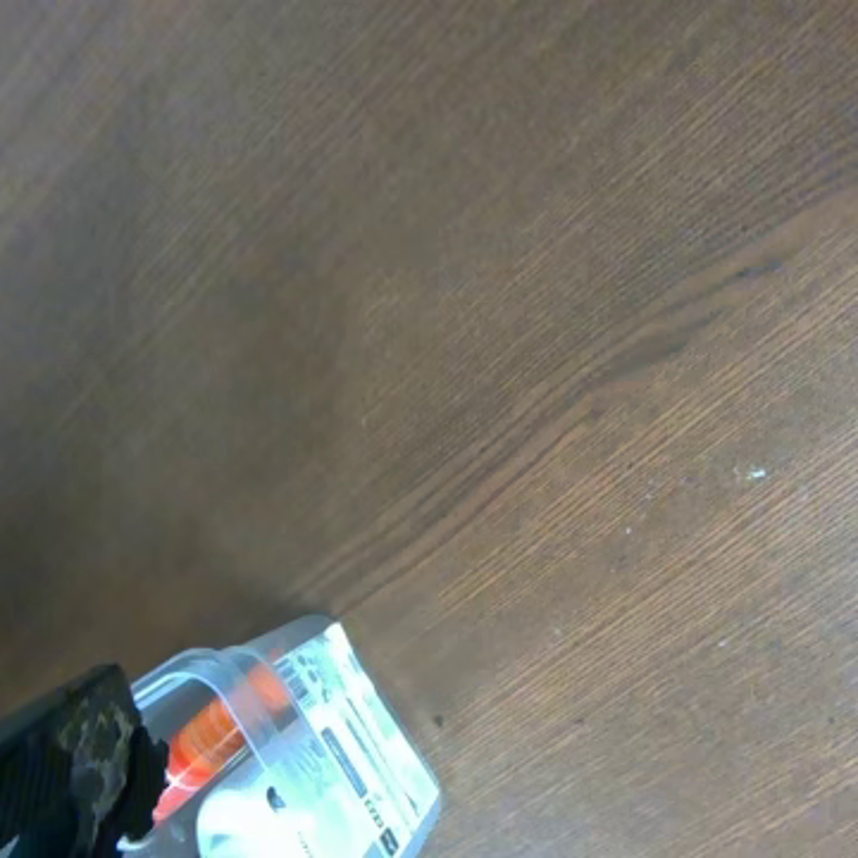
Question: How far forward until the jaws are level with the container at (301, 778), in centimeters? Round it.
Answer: 13 centimeters

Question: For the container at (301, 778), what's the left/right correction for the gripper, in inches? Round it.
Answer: Left 3 inches

